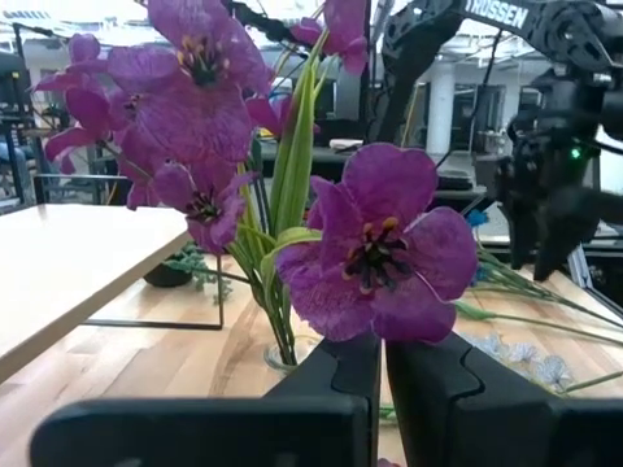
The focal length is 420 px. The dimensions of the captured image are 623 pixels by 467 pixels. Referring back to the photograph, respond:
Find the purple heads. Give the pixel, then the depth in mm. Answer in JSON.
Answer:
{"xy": [379, 253], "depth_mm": 78}

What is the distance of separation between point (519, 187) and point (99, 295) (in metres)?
0.394

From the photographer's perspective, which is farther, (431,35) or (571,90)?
(431,35)

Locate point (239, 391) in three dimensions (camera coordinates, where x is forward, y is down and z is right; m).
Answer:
(0.385, 0.143, -0.065)

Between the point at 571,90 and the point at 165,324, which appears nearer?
the point at 571,90

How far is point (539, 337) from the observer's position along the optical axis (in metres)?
0.472

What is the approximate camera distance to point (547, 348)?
449 mm

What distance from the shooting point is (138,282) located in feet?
2.086

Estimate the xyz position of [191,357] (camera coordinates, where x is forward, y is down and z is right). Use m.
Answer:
(0.439, 0.127, -0.122)

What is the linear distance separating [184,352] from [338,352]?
41.6cm

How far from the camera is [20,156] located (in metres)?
3.581

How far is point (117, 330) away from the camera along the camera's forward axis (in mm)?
497

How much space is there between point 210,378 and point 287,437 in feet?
1.303

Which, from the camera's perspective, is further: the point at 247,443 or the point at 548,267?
the point at 548,267

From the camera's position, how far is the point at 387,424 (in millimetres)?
339

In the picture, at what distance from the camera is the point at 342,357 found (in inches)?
2.75

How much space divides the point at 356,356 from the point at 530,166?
411 mm

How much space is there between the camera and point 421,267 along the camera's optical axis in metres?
0.077
